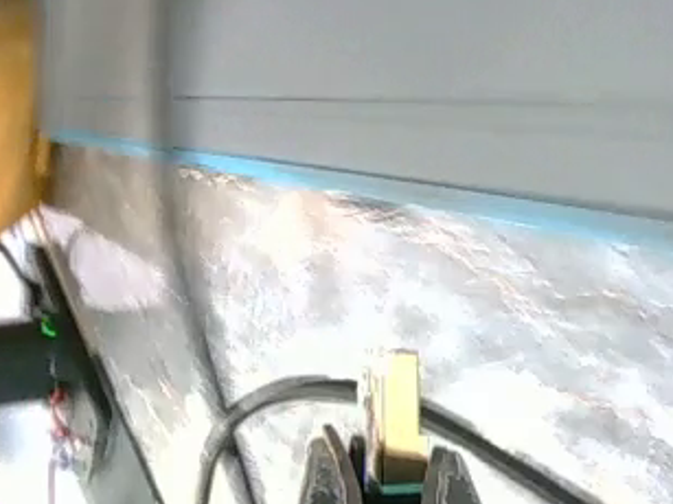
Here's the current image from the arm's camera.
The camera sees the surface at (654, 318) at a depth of 7.1 inches.
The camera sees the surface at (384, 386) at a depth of 4.9 inches.
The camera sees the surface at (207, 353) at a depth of 16.0 inches.
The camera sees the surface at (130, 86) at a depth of 13.2 inches.
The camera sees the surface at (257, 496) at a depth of 14.4 inches.
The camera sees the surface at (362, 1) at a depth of 7.7 inches.
